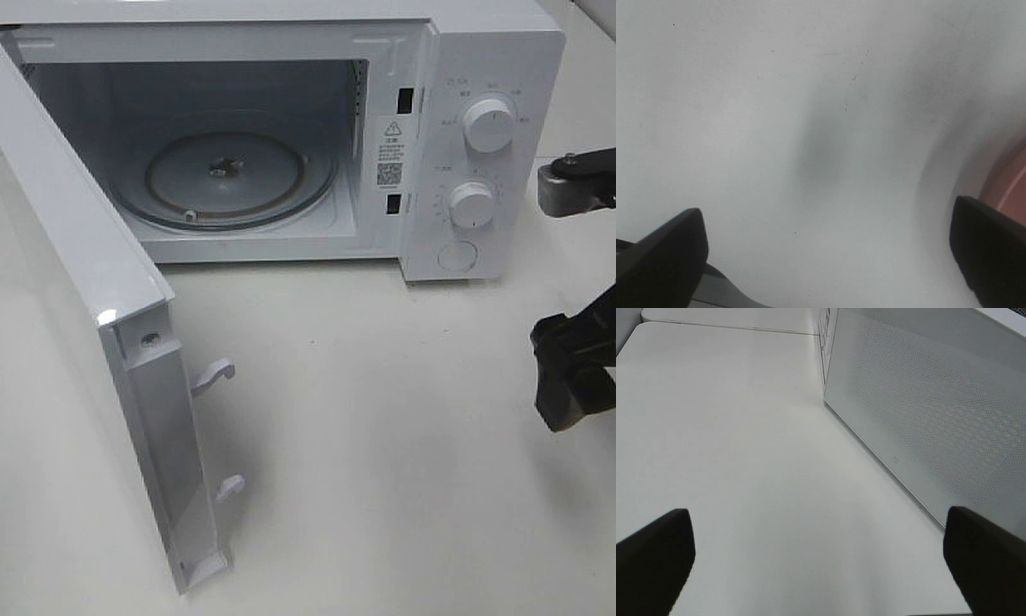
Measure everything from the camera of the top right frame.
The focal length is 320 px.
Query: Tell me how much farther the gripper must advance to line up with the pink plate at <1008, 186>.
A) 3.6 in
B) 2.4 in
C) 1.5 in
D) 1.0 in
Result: A
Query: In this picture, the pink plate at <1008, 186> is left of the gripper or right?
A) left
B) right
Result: B
